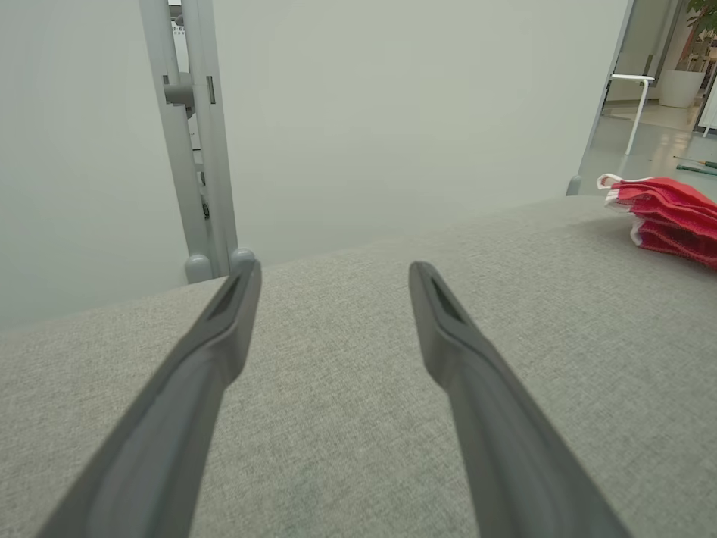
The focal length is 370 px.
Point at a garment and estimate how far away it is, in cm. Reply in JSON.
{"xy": [702, 226], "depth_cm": 28.9}
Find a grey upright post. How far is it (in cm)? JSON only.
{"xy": [214, 144], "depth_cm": 52.7}
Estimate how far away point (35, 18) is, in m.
0.392
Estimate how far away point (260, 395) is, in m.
0.186
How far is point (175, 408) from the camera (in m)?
0.063
